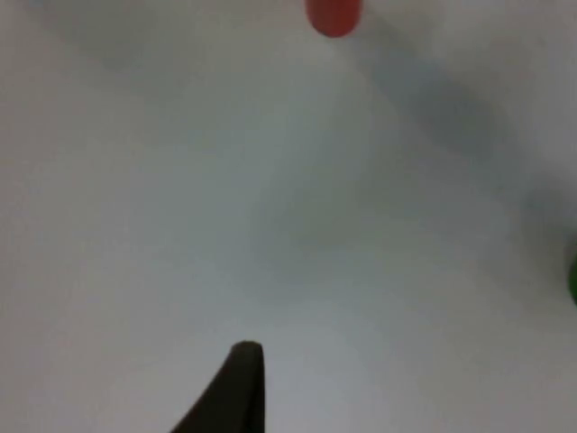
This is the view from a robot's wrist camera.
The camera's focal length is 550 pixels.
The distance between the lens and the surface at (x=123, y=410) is 29.6 centimetres.
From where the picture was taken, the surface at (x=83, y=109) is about 30.2 centimetres away.
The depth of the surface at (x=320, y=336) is 28.9 centimetres.
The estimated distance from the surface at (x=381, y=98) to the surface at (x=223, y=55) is 8.8 centimetres.
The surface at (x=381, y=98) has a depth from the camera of 29.0 centimetres.
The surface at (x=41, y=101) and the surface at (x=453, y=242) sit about 23.4 centimetres from each other.
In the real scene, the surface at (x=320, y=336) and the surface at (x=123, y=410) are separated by 11.2 centimetres, point to point.
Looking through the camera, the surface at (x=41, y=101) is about 30.3 centimetres away.
